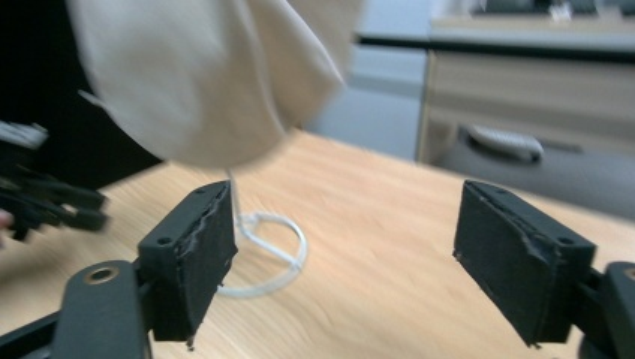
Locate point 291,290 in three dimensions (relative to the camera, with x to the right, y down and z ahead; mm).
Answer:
(-27, 119, 346)

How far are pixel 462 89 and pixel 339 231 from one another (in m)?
1.181

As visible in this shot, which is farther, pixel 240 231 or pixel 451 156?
pixel 451 156

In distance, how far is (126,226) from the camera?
1.487 ft

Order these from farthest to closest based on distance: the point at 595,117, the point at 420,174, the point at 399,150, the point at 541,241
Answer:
the point at 399,150
the point at 595,117
the point at 420,174
the point at 541,241

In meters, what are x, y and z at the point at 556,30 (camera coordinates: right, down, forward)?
(0.811, -0.504, 1.094)

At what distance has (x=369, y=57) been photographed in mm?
1455

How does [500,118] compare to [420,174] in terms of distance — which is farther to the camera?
[500,118]

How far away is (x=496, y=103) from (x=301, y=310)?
1.317 metres

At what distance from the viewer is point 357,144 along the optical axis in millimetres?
1685

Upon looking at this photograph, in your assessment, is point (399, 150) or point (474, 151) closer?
point (399, 150)

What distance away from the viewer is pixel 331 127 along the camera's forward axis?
5.649ft

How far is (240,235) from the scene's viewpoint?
0.428 metres

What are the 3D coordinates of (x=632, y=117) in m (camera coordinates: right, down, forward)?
(1.084, -0.212, 1.112)

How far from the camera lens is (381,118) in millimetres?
1558

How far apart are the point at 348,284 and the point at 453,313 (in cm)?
10.6

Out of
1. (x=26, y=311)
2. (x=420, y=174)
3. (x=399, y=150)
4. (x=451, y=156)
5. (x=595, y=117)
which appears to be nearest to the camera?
(x=26, y=311)

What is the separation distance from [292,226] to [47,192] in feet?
0.972

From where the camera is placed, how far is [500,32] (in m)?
1.177

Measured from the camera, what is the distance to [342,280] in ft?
1.166

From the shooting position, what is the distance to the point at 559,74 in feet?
3.845

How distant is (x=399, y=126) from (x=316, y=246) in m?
1.234

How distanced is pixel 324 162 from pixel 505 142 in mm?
1494
